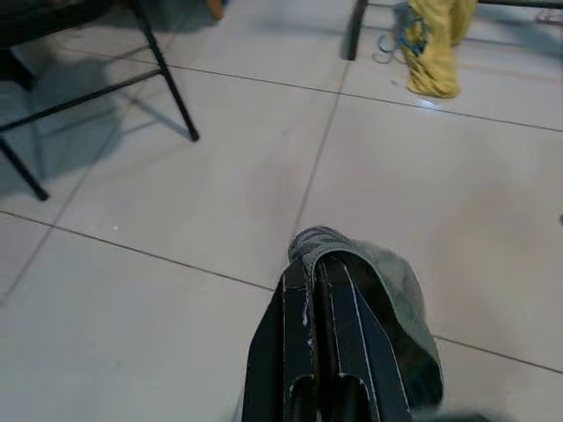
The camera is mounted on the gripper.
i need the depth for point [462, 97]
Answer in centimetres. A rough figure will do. 90 cm
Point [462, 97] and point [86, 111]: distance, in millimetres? 967 mm
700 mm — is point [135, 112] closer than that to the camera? no
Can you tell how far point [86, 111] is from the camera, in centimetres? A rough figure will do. 94 cm
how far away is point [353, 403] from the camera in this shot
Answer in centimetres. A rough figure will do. 7 cm
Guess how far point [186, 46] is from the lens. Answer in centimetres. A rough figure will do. 102 cm
